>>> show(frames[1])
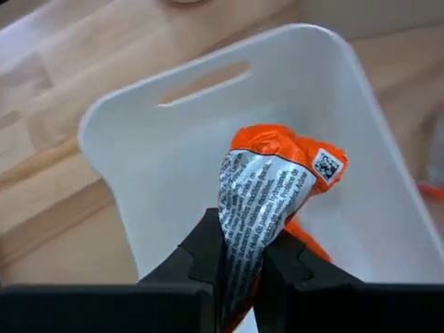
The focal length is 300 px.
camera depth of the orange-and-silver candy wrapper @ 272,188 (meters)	0.081
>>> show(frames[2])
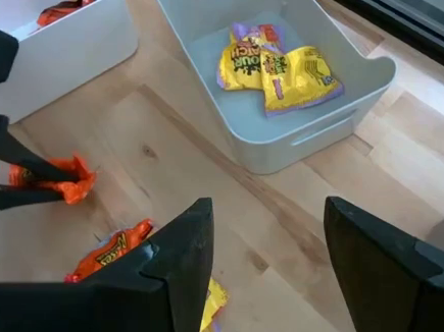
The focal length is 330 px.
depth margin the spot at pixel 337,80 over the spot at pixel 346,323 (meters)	0.071
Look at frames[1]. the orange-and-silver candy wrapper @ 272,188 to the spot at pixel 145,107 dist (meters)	0.108
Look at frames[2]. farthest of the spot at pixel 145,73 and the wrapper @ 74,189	spot at pixel 145,73
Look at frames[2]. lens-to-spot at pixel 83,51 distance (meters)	0.329
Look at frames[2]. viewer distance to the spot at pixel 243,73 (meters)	0.329
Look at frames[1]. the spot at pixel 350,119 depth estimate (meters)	0.162
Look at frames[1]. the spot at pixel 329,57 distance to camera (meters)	0.155
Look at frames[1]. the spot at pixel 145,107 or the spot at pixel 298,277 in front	spot at pixel 298,277
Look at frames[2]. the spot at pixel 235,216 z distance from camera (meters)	0.289
